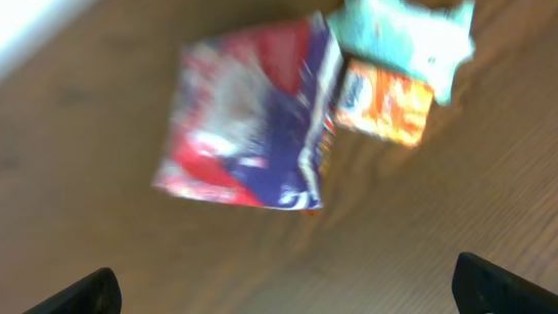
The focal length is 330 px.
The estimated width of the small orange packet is fifty-seven millimetres.
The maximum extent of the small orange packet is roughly eighty-one millimetres.
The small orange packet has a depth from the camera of three hundred millimetres.
